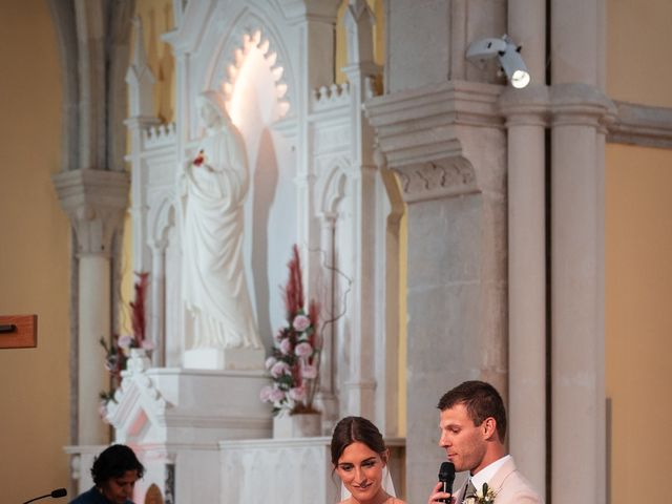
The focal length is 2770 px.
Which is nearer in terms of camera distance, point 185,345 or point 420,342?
point 420,342

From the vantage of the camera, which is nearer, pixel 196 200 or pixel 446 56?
pixel 446 56

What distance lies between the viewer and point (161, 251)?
72.1 feet

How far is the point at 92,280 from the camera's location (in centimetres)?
2292

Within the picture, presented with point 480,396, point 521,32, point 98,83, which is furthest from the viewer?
point 98,83

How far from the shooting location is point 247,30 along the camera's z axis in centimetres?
1988

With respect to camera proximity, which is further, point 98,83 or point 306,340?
point 98,83

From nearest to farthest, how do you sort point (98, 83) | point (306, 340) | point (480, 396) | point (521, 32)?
point (480, 396) < point (521, 32) < point (306, 340) < point (98, 83)

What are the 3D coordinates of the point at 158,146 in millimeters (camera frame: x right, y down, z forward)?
(-1401, -831, 21798)

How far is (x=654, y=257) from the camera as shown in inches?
598

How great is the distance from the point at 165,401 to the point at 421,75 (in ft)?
15.2

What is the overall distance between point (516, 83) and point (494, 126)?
584 mm

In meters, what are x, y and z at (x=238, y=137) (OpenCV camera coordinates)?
(-0.68, -0.80, 19.25)

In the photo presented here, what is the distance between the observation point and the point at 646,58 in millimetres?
15204

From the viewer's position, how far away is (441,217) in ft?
48.0

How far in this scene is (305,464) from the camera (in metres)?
17.1

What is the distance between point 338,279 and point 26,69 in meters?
5.45

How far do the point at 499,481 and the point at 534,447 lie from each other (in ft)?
21.4

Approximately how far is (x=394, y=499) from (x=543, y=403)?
5.53 m

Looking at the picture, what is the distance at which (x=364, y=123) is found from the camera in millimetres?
17779

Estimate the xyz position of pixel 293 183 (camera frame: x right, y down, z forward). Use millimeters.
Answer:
(-298, -481, 19382)

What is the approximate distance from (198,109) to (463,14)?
5.63 metres

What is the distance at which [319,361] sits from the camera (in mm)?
18216
